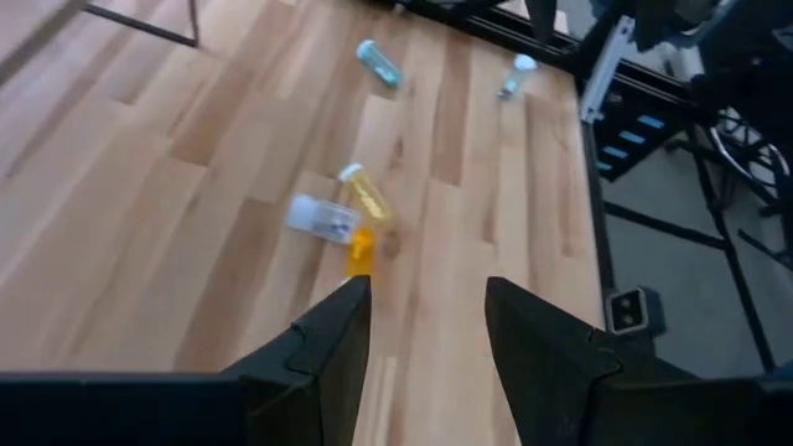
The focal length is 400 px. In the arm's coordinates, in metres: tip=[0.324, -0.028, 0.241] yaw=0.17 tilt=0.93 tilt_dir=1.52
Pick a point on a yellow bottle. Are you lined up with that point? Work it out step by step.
Yellow bottle: pixel (353, 177)
Spot straight below the gripper: (321, 410)
Offset right in the picture ≈ 0.008 m
Offset up in the picture ≈ 0.219 m
Picture right, in the arm's axes = (cos(yaw), sin(yaw)) = (cos(0.17), sin(0.17)) = (0.986, 0.169)
Picture up, in the arm's axes = (-sin(yaw), cos(yaw)) = (-0.169, 0.986)
Move = offset right × picture right + offset up × picture up = 0.008 × (0.986, 0.169) + 0.219 × (-0.169, 0.986) = (-0.029, 0.217) m
Goal = tip + move = (0.324, -0.028) + (-0.029, 0.217) = (0.295, 0.189) m
Length of the move = √((-0.029)² + 0.217²) = 0.219 m
Lined up (within 0.02 m)? 0.219 ≥ 0.02, so no
